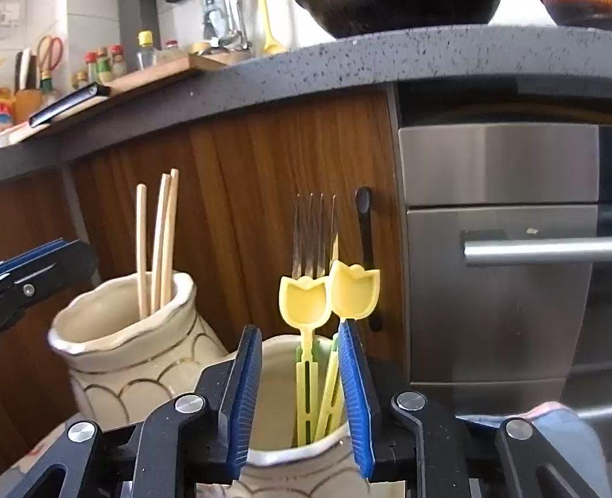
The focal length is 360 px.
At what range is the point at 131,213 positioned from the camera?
445 millimetres

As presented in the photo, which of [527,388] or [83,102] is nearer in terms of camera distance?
[83,102]

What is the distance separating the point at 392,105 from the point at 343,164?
0.07 metres

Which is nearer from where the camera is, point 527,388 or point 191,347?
point 191,347

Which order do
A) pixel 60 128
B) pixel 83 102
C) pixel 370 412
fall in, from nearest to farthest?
1. pixel 370 412
2. pixel 83 102
3. pixel 60 128

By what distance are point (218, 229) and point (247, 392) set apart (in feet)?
1.09

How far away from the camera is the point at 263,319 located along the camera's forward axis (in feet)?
1.42

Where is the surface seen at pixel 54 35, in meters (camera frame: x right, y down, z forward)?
(-0.690, -0.587, 0.686)

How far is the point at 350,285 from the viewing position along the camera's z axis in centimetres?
16.3

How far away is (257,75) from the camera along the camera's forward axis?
0.983ft

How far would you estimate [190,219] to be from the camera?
415mm

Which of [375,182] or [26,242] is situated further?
[26,242]

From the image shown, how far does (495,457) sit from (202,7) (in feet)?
3.69

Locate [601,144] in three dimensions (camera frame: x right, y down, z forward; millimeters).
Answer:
(274, -96, 243)

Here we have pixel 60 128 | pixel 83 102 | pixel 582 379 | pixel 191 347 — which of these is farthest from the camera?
pixel 60 128

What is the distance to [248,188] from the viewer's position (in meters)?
0.38

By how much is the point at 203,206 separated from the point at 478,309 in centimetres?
32.1

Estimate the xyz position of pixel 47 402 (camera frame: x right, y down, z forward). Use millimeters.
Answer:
(-383, 230, 401)

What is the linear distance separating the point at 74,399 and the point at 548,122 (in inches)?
27.80

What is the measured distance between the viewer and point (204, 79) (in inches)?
12.47

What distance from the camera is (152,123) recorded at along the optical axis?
0.35m

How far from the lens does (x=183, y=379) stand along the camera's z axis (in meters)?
0.15

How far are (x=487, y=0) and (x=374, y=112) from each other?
1.107 ft
